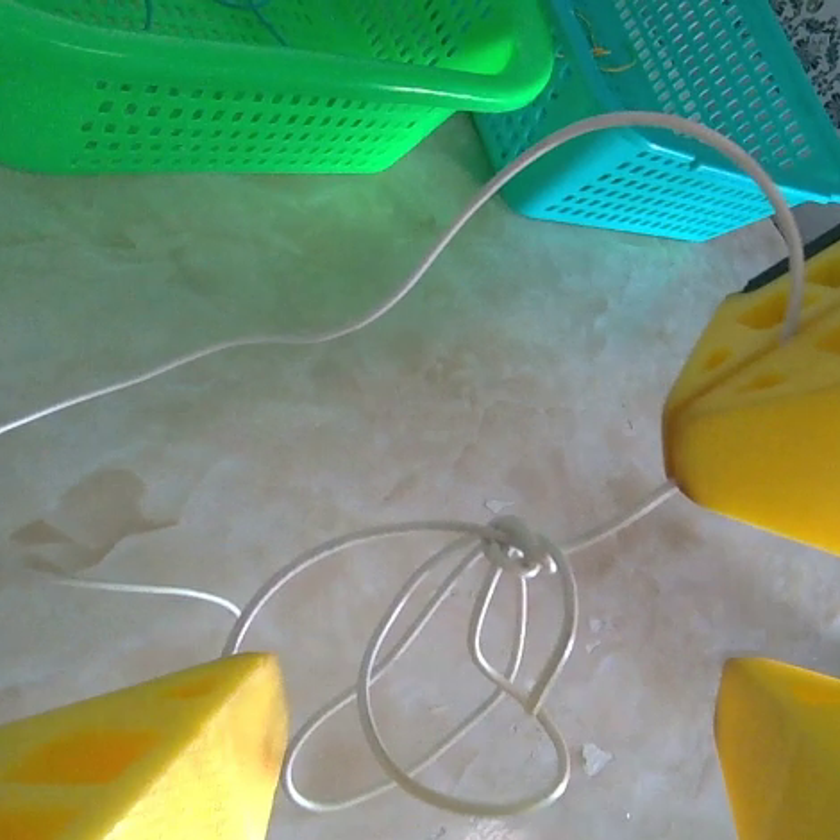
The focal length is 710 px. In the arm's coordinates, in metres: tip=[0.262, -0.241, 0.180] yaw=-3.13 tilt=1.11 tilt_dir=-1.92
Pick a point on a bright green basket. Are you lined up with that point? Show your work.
Bright green basket: pixel (127, 54)
Where the gripper would land if lowered vertically: (185, 777)
Error right in the image ≈ -0.077 m
Error up in the image ≈ 0.163 m
Image right, in the arm's axes = (cos(yaw), sin(yaw)) = (cos(-3.13), sin(-3.13)) = (-1.000, -0.012)
Image up, in the arm's axes = (-sin(yaw), cos(yaw)) = (0.012, -1.000)
Move = error right * image right + error up * image up = -0.077 * (-1.000, -0.012) + 0.163 * (0.012, -1.000) = (0.079, -0.162) m
Target = tip + move = (0.262, -0.241) + (0.079, -0.162) = (0.341, -0.403) m
Length of the move = sqrt(0.079^2 + (-0.162)^2) = 0.180 m
Lined up (within 0.02 m)? 0.180 >= 0.02, so no
